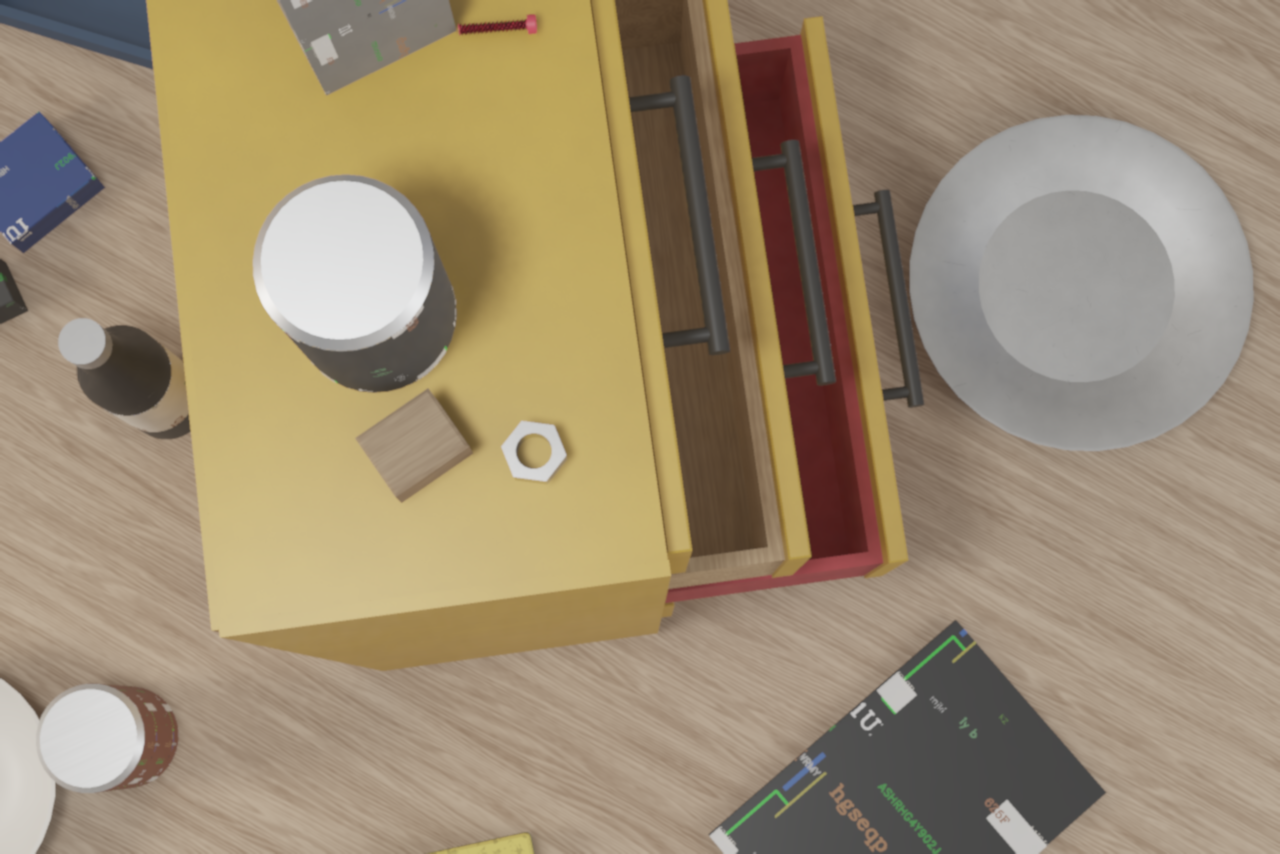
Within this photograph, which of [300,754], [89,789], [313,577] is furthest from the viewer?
[300,754]

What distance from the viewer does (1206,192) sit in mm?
1479

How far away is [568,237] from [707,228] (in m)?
0.099

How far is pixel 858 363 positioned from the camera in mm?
1194

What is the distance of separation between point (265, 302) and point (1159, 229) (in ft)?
2.927

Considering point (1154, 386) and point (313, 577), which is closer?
point (313, 577)

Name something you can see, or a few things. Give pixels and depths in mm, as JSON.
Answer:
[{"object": "can", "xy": [356, 282], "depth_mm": 791}, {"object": "bottle", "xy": [129, 376], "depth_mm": 1303}]

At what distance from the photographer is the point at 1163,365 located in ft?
4.818

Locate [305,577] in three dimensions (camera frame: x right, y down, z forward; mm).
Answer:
(-152, 68, 883)

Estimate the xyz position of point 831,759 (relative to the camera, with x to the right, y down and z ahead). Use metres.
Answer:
(0.140, 0.243, 1.423)

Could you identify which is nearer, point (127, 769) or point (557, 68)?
point (557, 68)

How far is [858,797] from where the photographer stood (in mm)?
1419

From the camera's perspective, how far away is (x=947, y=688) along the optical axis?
56.34 inches

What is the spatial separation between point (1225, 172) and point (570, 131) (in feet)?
2.499

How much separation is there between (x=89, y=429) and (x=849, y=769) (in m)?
0.622

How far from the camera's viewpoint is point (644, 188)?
1.197m

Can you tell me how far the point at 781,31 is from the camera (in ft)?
4.976

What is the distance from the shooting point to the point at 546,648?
143.9cm
